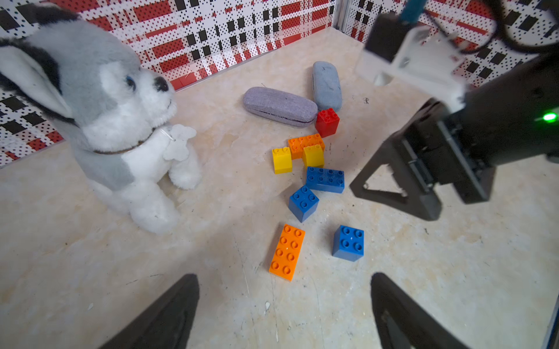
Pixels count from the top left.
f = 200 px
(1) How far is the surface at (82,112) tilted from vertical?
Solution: 14 deg
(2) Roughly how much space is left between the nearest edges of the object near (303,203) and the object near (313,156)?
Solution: 2 inches
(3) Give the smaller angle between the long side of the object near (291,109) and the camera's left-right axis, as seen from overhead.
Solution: 19 deg
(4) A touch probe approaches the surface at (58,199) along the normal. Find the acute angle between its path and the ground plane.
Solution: 90 deg
